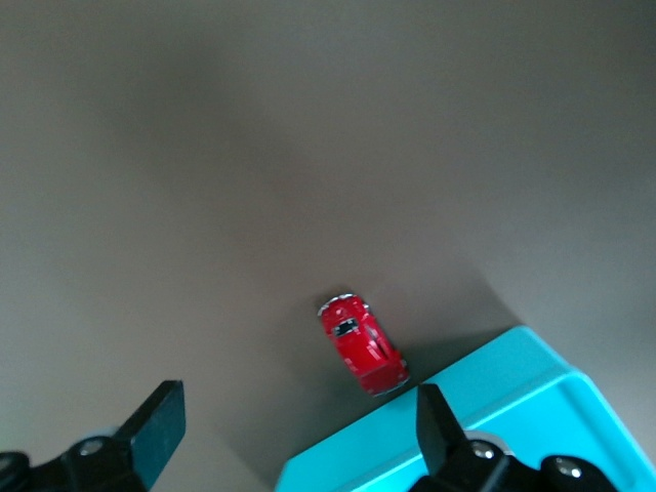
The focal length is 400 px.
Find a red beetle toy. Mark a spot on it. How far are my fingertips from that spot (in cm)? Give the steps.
Where the fingertips would meet: at (304, 392), depth ≈ 16.4 cm
Red beetle toy: at (379, 366), depth ≈ 37.1 cm
Ahead = object depth - fingertip depth = 37.1 - 16.4 = 20.7 cm
Right of the fingertips ≈ 5.7 cm
Down from the fingertips ≈ 5.1 cm
Straight-line distance = √(ahead² + right² + down²) = √(20.7² + 5.7² + 5.1²) = 22.1 cm
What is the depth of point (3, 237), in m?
0.403
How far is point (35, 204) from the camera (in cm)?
39.0
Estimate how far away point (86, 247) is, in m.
0.397
